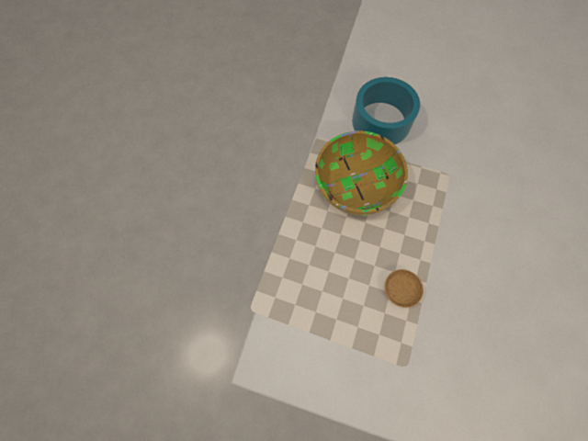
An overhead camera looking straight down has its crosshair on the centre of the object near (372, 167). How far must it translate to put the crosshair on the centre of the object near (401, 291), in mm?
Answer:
169
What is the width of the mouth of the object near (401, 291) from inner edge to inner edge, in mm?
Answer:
48
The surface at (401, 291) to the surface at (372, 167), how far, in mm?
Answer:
190
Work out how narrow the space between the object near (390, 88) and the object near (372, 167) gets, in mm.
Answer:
8
